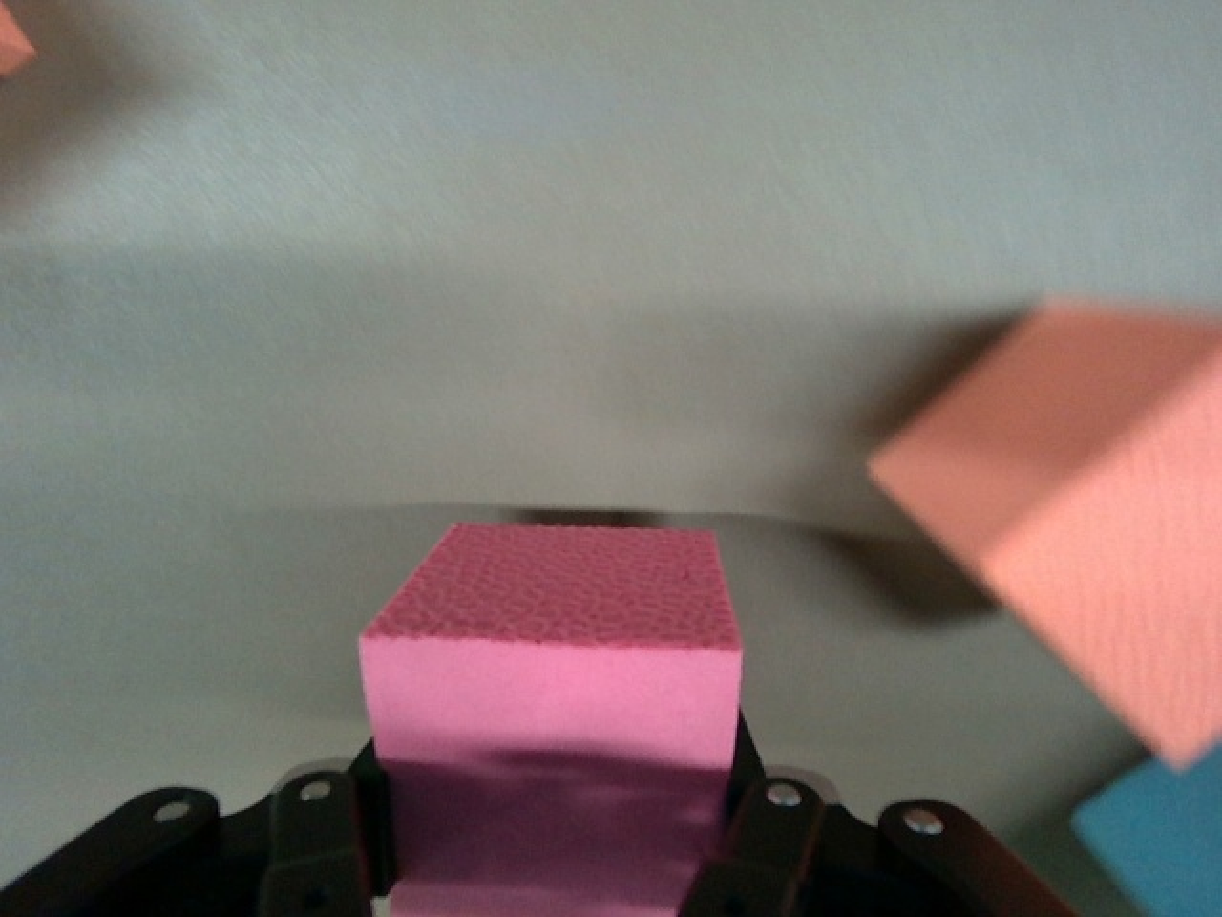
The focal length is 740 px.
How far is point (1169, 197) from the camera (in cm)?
17.0
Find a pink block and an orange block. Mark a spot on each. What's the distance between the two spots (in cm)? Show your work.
Pink block: pixel (554, 669), depth ~ 11.1 cm
Orange block: pixel (1062, 469), depth ~ 13.7 cm
Difference in the image plane ~ 9.7 cm
Depth difference = 13.7 - 11.1 = 2.6 cm
Straight-line distance = sqrt(difference in the image plane**2 + depth difference**2) = sqrt(9.7**2 + 2.6**2) = 10.0 cm
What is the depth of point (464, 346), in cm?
18.0
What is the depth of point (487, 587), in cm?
13.1
